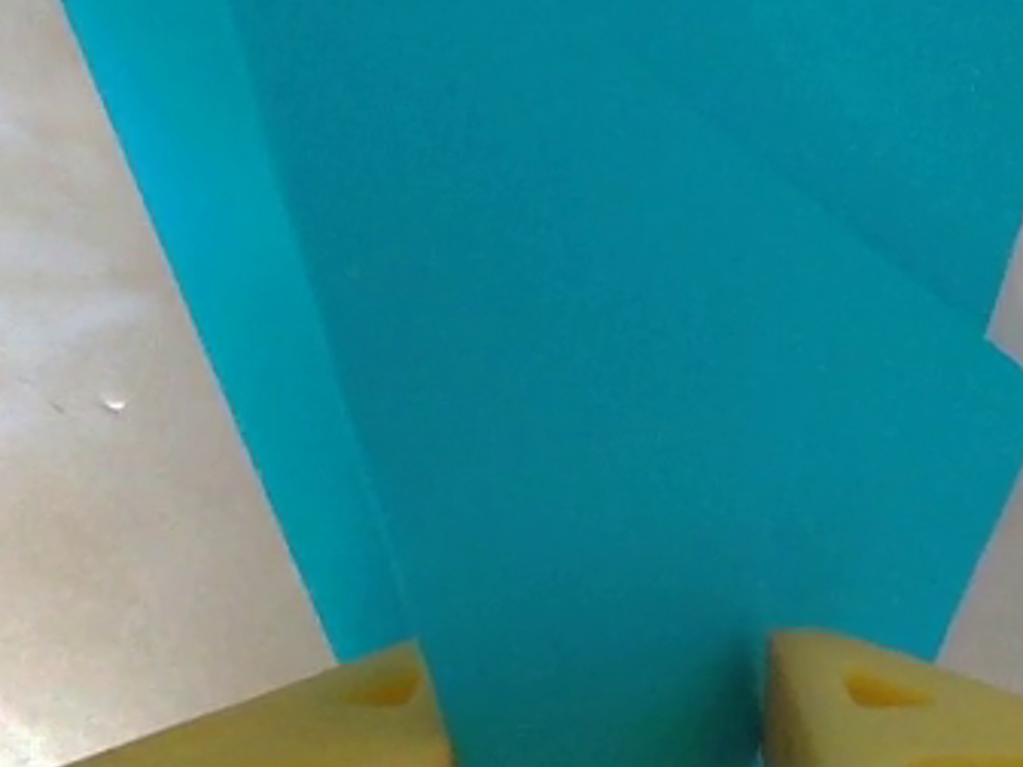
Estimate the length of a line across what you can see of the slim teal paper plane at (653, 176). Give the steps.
Physical size ≈ 9.0 cm
Edges: (88, 50), (1006, 255)
Size in the image = √((1006 - 88)² + (255 - 50)²) = 941 px
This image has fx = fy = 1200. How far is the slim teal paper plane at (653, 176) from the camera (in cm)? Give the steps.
Depth = focal length × physical size / size in the image = 1200 × 9.0 / 941 = 11.5 cm
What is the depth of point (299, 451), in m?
0.108
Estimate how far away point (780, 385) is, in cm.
10.7
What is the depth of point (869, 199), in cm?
11.6
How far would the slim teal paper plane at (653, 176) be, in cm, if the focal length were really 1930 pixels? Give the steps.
Depth = focal length × physical size / size in the image = 1930 × 9.0 / 941 = 18.5 cm
